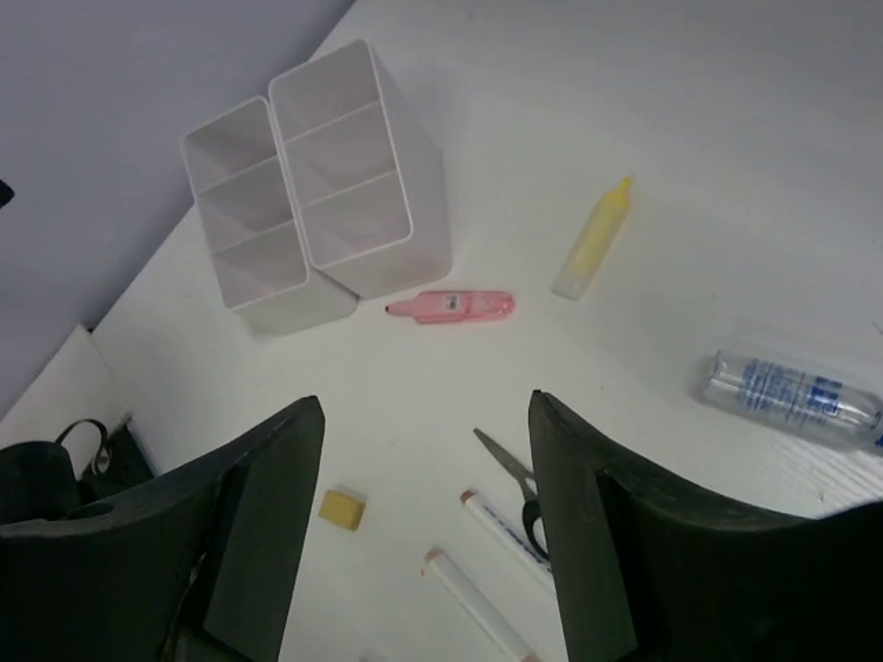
* **jaw tips to the yellow eraser @ (341, 509) forward along the gripper's axis (m):** 0.088
* **finger-to-pink marker @ (451, 306) gap (m):** 0.291
* **the yellow eraser @ (341, 509) lateral position vs fingertips (m):** 0.075 left
